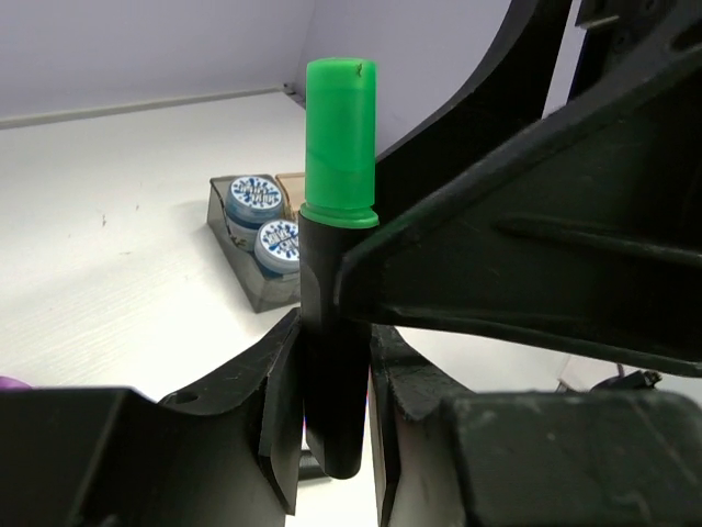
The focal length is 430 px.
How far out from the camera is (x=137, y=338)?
1.328ft

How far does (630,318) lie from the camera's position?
9.3 centimetres

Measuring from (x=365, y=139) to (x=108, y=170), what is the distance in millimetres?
548

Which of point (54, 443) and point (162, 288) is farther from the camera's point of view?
point (162, 288)

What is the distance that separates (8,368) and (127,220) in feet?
0.661

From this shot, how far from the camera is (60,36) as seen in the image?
52.2 cm

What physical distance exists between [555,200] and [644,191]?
0.75 inches

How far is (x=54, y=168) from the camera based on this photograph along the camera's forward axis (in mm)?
505

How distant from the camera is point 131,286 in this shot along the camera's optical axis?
44.0cm

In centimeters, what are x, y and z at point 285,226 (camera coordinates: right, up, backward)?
(-7.5, 4.7, -47.3)

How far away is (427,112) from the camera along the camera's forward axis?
74.0 centimetres

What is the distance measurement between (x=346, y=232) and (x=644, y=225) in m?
0.063

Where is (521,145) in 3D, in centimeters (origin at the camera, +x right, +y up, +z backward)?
(3.2, 2.4, -8.2)

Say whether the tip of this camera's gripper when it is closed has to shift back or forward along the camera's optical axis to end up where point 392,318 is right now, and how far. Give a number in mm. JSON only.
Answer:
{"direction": "back", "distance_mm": 61}

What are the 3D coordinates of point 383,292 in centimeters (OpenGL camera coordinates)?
(0.6, -0.5, -8.7)

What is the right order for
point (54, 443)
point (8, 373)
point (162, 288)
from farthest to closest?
point (162, 288) → point (8, 373) → point (54, 443)

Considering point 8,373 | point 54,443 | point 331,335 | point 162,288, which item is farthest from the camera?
point 162,288

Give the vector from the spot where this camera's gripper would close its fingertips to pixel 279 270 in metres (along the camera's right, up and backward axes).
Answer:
(-0.071, 0.015, -0.293)

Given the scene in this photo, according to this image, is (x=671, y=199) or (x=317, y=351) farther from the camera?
(x=317, y=351)

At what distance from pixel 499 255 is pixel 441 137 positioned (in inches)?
2.48

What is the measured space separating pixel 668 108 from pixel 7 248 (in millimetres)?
524

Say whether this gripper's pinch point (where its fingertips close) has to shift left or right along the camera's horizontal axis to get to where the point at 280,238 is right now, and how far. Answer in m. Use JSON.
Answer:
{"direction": "left", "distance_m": 0.073}

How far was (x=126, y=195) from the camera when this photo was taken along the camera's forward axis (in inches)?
20.36

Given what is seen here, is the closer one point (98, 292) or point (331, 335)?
point (331, 335)

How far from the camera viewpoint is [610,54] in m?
0.128

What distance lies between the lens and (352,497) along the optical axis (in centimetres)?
37.9

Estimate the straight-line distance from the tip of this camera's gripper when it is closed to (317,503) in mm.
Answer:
285
